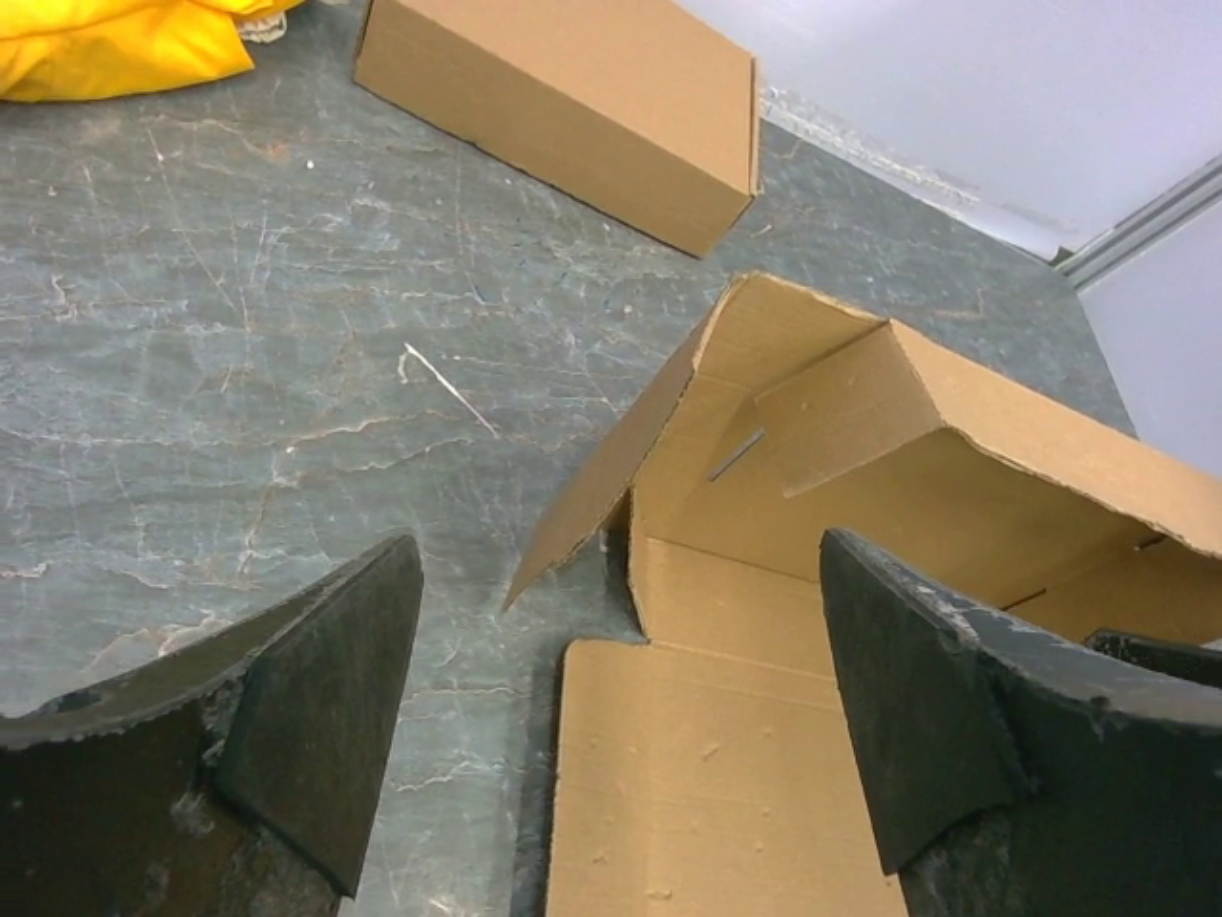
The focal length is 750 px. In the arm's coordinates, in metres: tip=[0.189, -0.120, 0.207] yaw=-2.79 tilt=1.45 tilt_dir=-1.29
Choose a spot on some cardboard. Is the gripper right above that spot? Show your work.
Cardboard: at (621, 100)
Going straight down, the gripper lands at: (369, 734)
Error right in the image ≈ 0.076 m
Error up in the image ≈ 0.382 m
Image right, in the arm's axes = (cos(yaw), sin(yaw)) = (cos(-2.79), sin(-2.79)) = (-0.939, -0.344)
Image up, in the arm's axes = (-sin(yaw), cos(yaw)) = (0.344, -0.939)
Move = error right * image right + error up * image up = 0.076 * (-0.939, -0.344) + 0.382 * (0.344, -0.939) = (0.060, -0.385) m
Goal = tip + move = (0.189, -0.120) + (0.060, -0.385) = (0.249, -0.505) m
Distance to move = sqrt(0.060^2 + (-0.385)^2) = 0.390 m
Lined up (within 0.02 m)? 0.390 >= 0.02, so no
